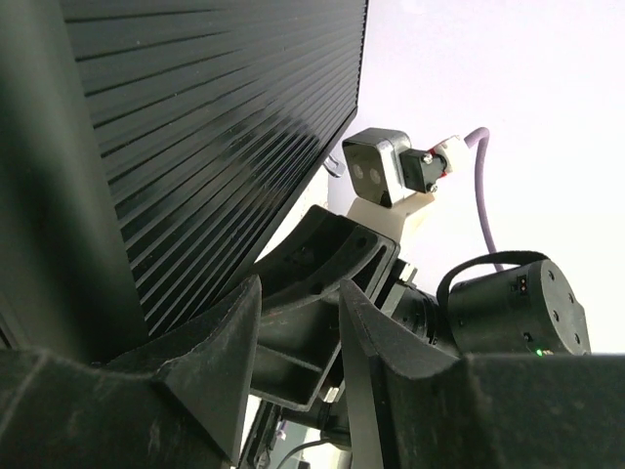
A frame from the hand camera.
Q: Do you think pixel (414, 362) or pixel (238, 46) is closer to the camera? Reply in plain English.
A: I'd say pixel (414, 362).
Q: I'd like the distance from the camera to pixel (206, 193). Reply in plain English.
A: Approximately 10 centimetres.
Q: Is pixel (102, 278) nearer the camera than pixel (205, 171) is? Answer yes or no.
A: yes
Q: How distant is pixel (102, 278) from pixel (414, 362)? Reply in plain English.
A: I get 6 centimetres.
